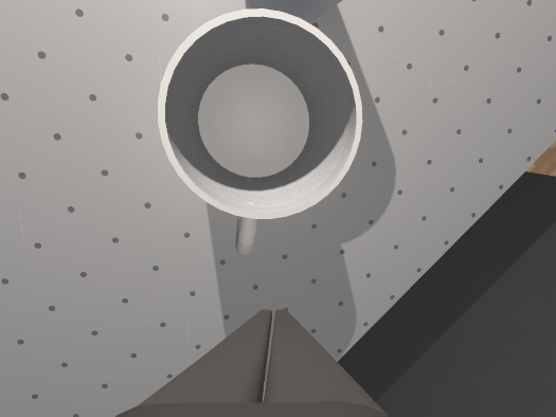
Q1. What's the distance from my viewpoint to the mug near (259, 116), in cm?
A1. 22.9 centimetres.

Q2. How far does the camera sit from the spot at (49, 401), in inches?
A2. 11.0 inches.

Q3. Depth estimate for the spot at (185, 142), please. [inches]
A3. 6.5 inches.

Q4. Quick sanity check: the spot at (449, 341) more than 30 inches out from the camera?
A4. Nope.

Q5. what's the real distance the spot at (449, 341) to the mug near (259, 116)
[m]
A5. 0.550 metres.

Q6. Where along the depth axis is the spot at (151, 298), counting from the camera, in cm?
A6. 26.4 centimetres.

